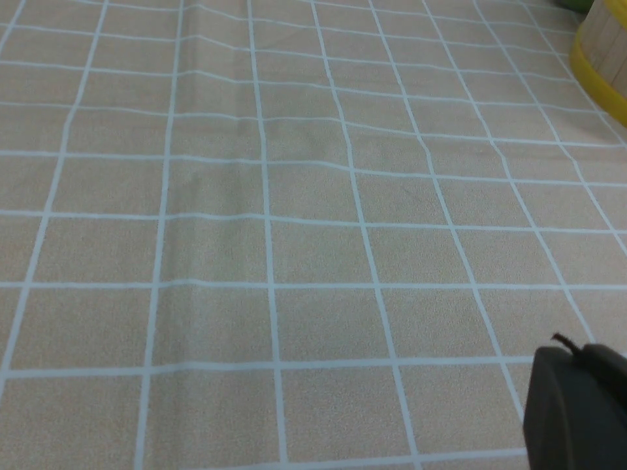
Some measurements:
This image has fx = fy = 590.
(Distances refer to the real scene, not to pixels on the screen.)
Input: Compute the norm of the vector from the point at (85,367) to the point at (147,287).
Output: About 41 mm.
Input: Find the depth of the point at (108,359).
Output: Estimated at 223 mm.
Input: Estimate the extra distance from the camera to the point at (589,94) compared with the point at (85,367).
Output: By about 205 mm.
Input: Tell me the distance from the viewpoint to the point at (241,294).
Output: Approximately 251 mm.
